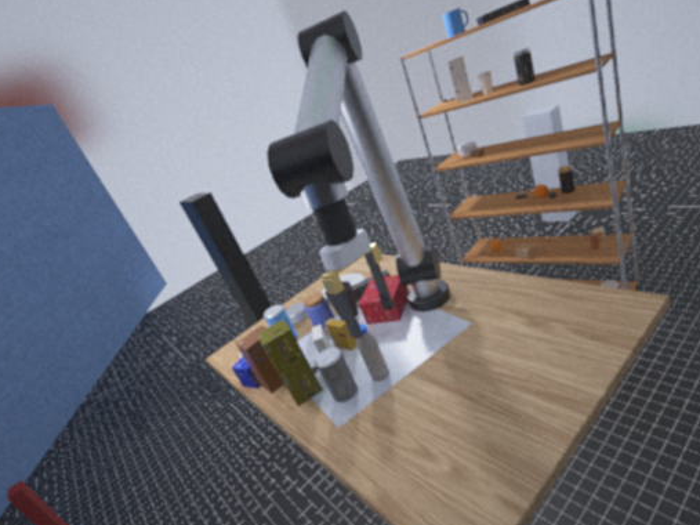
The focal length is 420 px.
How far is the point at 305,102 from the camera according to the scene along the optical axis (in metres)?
0.732

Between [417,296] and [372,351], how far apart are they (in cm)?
30.7

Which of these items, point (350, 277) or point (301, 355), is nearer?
point (301, 355)

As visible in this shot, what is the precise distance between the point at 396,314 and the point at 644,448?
3.906ft

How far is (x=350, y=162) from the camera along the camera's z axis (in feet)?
2.295

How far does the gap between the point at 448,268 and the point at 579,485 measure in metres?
0.985

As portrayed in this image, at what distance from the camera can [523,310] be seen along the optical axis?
3.493 ft

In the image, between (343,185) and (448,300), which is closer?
(343,185)

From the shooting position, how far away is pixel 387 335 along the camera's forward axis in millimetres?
1191

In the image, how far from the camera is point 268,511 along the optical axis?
1972 mm

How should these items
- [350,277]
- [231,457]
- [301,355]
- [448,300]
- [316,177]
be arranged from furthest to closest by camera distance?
[231,457], [350,277], [448,300], [301,355], [316,177]

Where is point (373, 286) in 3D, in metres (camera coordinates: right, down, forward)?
(0.073, 0.075, 1.310)

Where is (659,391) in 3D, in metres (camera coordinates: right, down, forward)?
(1.312, 0.548, 1.766)

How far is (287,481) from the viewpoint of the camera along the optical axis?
2.087m

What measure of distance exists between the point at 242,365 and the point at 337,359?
1.189 ft

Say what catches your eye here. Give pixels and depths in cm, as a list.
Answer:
- jar (318, 308): 132.4 cm
- box (340, 335): 117.7 cm
- bottle (372, 355): 99.9 cm
- can (336, 375): 97.4 cm

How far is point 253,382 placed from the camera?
1.184 metres

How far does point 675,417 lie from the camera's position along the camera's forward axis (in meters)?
1.643
